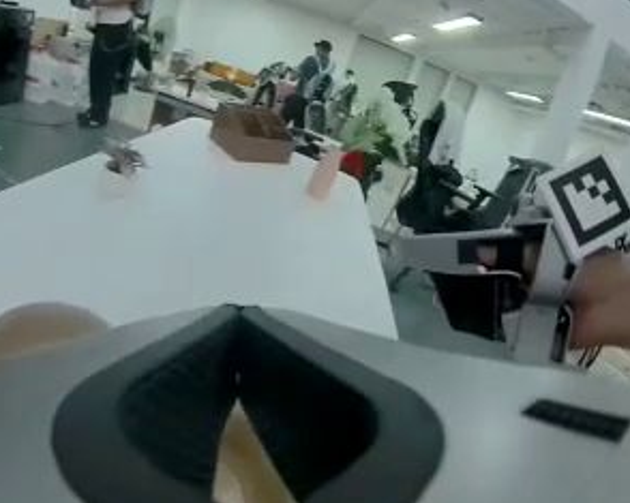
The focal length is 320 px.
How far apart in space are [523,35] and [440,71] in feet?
5.99

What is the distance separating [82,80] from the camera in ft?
7.93

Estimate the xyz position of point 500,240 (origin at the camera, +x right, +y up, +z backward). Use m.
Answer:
(0.142, 0.002, -0.248)

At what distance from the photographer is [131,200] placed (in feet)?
1.52

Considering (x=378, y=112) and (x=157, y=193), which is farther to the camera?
(x=378, y=112)

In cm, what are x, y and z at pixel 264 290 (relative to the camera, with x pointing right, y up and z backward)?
(-6.7, -5.4, -45.4)

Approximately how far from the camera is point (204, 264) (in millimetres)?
437

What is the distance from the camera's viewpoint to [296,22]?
4.35 metres

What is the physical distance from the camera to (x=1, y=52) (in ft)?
4.58

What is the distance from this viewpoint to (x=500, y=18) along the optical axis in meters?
3.24

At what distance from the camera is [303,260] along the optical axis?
55.7cm

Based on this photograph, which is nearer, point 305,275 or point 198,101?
point 305,275

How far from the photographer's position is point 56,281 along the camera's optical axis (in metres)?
0.29

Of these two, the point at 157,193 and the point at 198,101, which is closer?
the point at 157,193

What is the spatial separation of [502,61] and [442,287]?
5970mm

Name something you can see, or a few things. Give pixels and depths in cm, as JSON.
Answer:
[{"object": "bowls", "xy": [33, 334], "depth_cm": 20.9}]

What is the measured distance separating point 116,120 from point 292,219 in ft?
10.40

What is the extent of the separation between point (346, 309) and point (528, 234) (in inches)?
11.71
